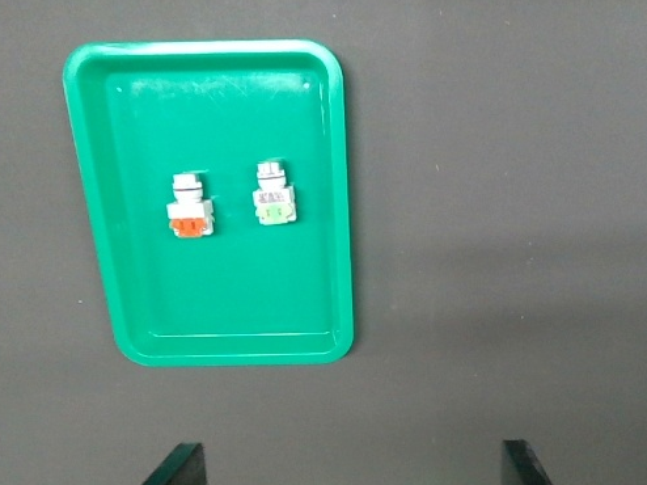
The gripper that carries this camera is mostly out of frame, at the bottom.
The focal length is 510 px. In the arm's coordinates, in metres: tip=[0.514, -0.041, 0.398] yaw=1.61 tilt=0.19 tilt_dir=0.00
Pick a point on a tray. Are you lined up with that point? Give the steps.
Tray: at (250, 294)
Going straight down, the gripper lands at: (380, 237)
Offset right in the image ≈ -0.148 m
Offset up in the image ≈ -0.061 m
Image right, in the arm's axes = (cos(yaw), sin(yaw)) = (cos(1.61), sin(1.61)) = (-0.039, 0.999)
Image up, in the arm's axes = (-sin(yaw), cos(yaw)) = (-0.999, -0.039)
Move = offset right * image right + offset up * image up = -0.148 * (-0.039, 0.999) + (-0.061) * (-0.999, -0.039) = (0.067, -0.145) m
New position = tip + move = (0.514, -0.041) + (0.067, -0.145) = (0.581, -0.186) m
Distance to move = sqrt(0.067^2 + (-0.145)^2) = 0.160 m
Lined up (within 0.02 m)? 0.160 >= 0.02, so no
